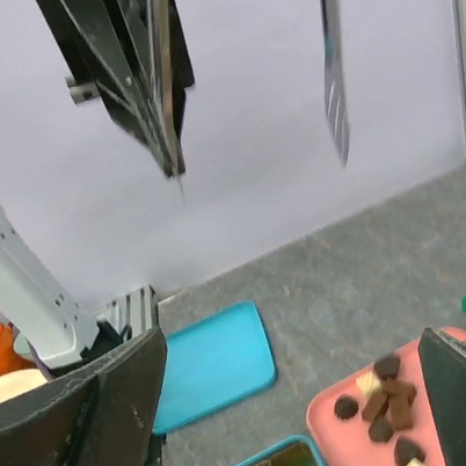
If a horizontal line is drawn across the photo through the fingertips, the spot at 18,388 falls below it.
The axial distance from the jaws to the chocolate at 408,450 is 8 centimetres.
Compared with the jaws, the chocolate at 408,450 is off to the right.
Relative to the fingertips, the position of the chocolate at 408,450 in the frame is lower.
